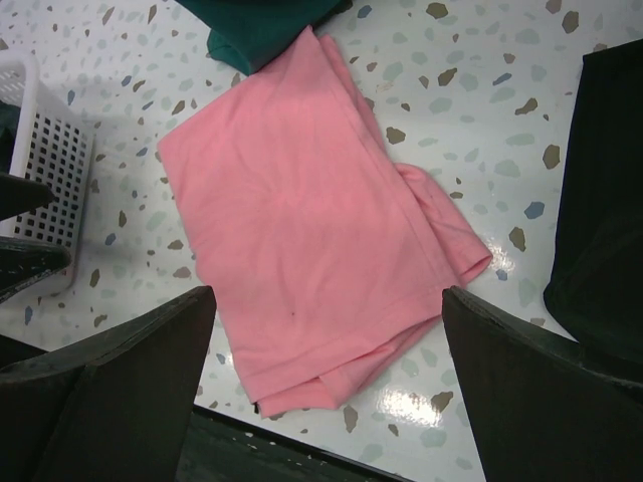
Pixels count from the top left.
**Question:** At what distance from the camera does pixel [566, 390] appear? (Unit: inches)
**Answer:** 2.8

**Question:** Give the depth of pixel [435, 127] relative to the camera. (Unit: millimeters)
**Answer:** 345

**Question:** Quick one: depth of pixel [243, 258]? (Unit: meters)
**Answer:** 0.361

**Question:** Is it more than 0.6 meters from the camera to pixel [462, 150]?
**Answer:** No

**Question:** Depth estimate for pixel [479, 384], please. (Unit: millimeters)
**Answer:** 114

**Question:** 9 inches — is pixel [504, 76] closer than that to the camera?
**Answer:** No

